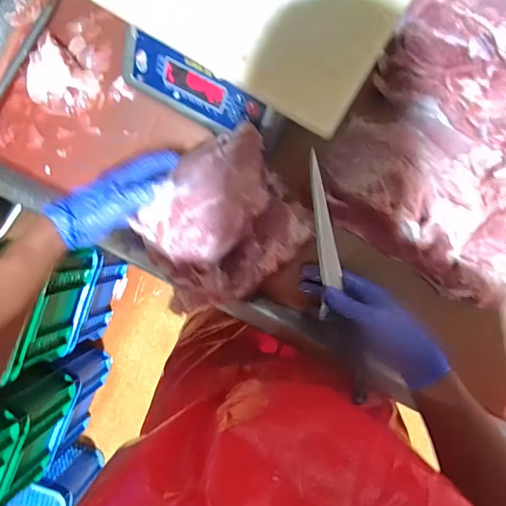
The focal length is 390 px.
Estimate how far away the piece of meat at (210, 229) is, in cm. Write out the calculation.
Edge pixels: (170, 307), (312, 216)
True span ≈ 20.0 cm
Span in the image = √((312 - 170)² + (307 - 216)²) = 169 px
Depth = focal length × true span / span in the image = 390 × 20.0 / 169 = 46.2 cm
